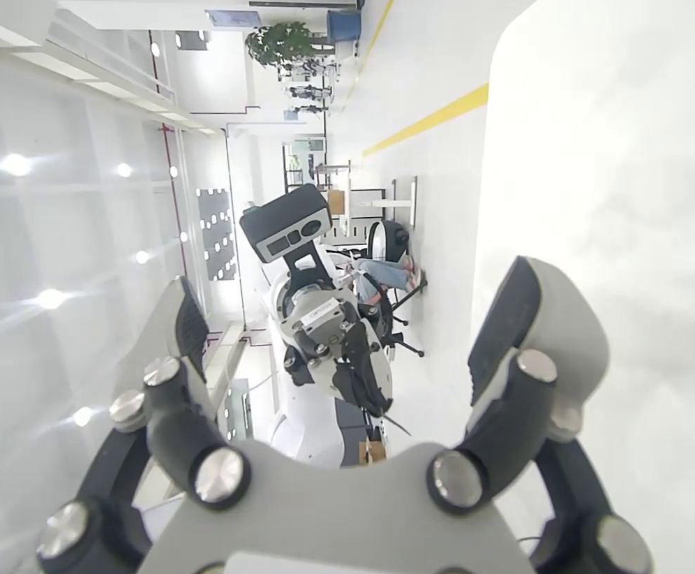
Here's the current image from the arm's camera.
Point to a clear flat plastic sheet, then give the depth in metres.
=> I don't see a clear flat plastic sheet.
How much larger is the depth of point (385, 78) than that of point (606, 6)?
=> 3.11 meters, approximately.
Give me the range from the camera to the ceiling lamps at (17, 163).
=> About 3.83 meters from the camera.
